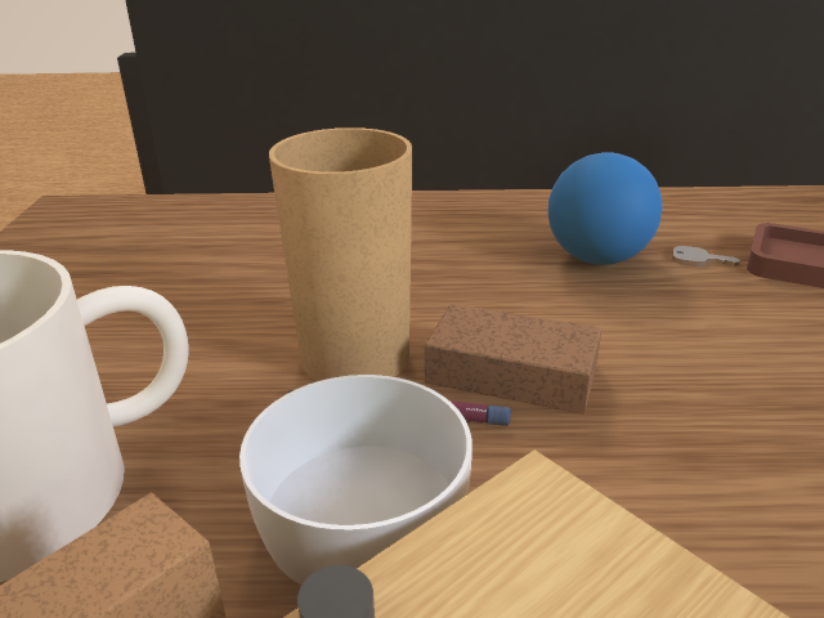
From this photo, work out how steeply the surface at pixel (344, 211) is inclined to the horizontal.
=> 88°
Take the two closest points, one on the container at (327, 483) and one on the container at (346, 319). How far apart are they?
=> 4.0 centimetres
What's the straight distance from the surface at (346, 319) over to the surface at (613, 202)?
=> 17.6 centimetres
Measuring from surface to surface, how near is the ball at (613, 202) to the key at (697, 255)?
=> 2.1 centimetres
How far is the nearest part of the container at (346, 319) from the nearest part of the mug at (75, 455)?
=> 5.3 centimetres
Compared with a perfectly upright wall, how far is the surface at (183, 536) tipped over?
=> 90°
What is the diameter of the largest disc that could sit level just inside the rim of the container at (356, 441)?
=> 7.8 centimetres
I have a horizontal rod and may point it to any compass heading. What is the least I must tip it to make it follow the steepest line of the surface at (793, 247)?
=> 1°
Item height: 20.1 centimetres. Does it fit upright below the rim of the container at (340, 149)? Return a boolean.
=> false
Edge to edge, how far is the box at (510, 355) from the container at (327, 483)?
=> 4.8 centimetres
